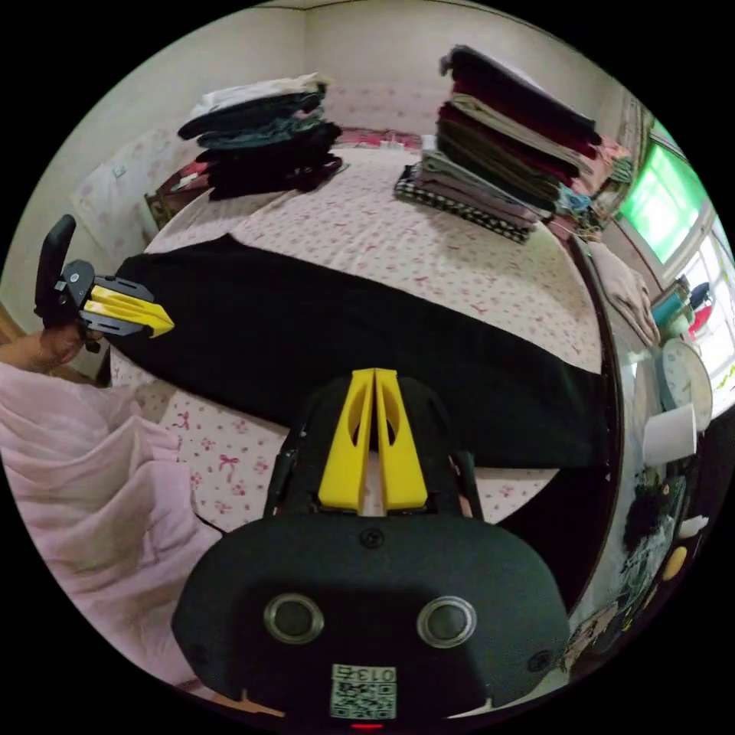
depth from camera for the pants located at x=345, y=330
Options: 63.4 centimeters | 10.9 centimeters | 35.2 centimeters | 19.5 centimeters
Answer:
35.2 centimeters
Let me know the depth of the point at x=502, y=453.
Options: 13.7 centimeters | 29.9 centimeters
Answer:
29.9 centimeters
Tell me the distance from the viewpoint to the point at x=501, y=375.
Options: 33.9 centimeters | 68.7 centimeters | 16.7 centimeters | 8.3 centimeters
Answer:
33.9 centimeters
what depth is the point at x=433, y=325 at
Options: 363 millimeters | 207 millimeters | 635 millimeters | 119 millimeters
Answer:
363 millimeters
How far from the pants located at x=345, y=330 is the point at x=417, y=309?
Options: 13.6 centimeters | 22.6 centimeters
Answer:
13.6 centimeters
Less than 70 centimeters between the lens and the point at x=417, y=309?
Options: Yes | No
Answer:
Yes
